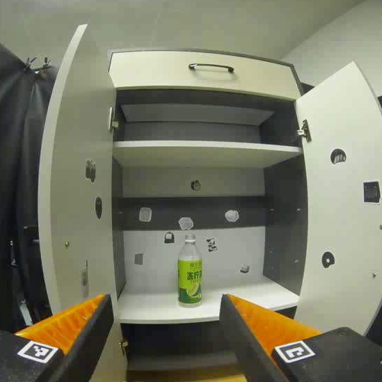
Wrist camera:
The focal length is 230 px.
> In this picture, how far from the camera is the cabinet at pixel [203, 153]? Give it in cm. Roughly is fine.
Approximately 55cm
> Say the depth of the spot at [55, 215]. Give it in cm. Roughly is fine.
Approximately 18cm
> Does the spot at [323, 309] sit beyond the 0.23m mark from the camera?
Yes
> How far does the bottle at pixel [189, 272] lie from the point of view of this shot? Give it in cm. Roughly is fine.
Approximately 49cm
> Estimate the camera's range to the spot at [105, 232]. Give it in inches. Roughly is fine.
Approximately 14in
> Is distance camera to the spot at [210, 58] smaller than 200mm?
No
